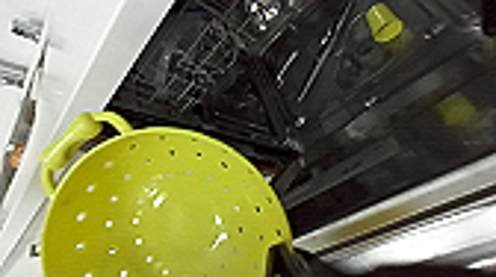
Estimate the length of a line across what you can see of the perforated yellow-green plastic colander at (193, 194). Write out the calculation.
Physical span ≈ 12.1 cm
Edges: (51, 194), (273, 194)
Span in pixels = 273 - 51 = 222 px
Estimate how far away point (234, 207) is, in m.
0.163
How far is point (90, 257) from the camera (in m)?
0.157
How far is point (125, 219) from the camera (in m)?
0.168
